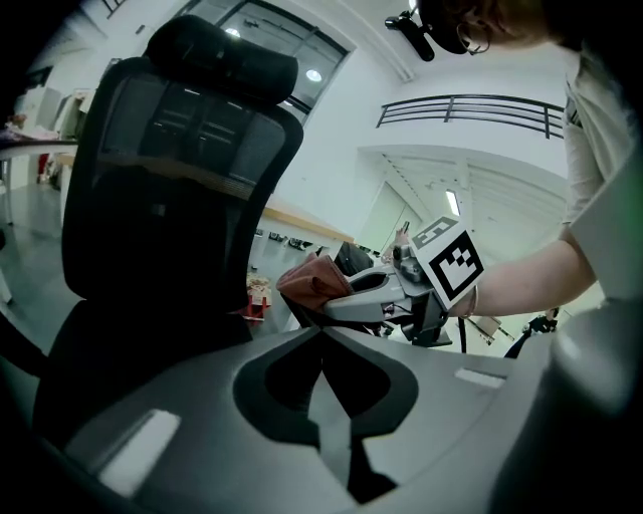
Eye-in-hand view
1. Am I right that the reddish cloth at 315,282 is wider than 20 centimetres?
no
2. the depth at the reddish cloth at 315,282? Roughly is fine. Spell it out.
nineteen centimetres
